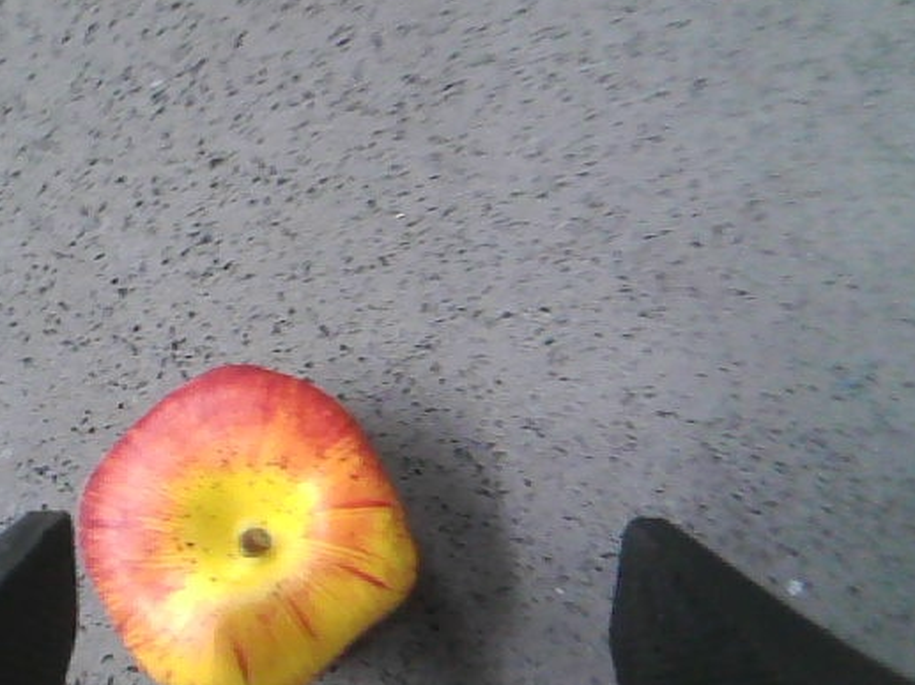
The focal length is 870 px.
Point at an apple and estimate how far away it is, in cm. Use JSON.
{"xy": [245, 538], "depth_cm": 17.5}
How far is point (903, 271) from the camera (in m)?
0.26
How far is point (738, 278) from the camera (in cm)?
25.9
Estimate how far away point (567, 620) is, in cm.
23.6
